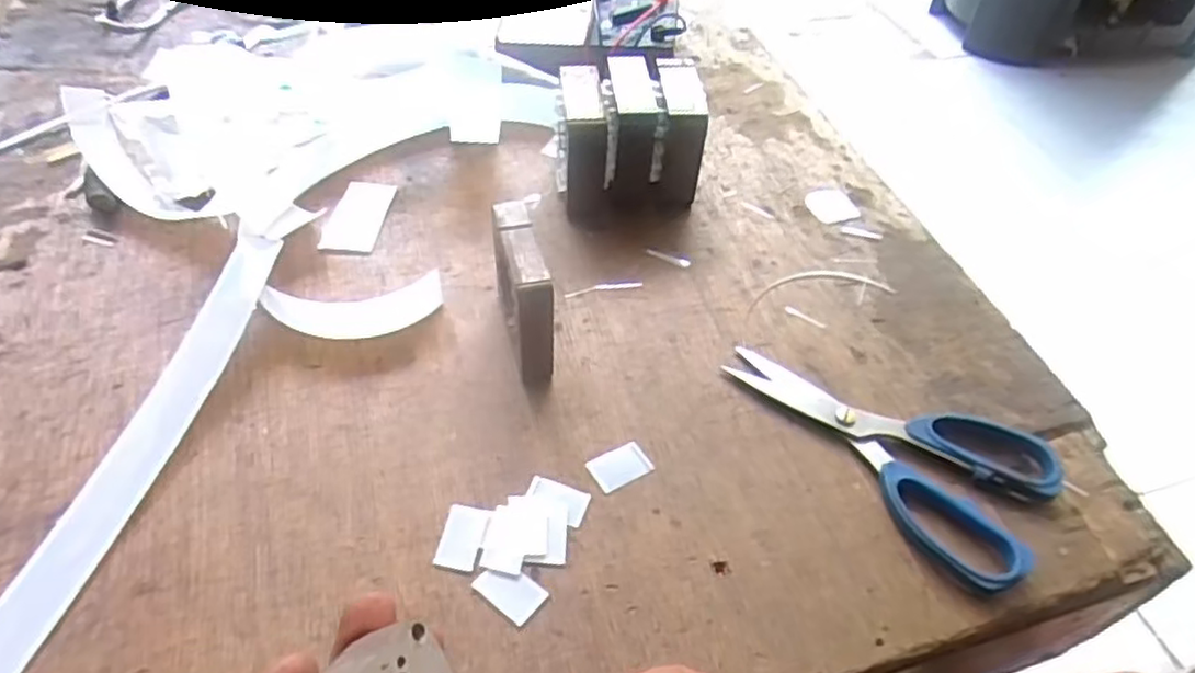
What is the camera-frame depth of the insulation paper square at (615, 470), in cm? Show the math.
Opposite edges: (593, 479), (645, 453)
Physical size across the line of sight ~ 3.0 cm
Apparent size = sqrt((645 - 593)**2 + (479 - 453)**2) = 58 px
Focal length ~ 760 px
Distance from the camera = focal length * physical size / apparent size = 760 * 3.0 / 58 = 39.3 cm
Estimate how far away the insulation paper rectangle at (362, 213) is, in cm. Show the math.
Opposite edges: (370, 182), (342, 253)
Physical size across the line of sight ~ 5.2 cm
Apparent size = sqrt((370 - 342)**2 + (253 - 182)**2) = 76 px
Distance from the camera = focal length * physical size / apparent size = 760 * 5.2 / 76 = 52.0 cm
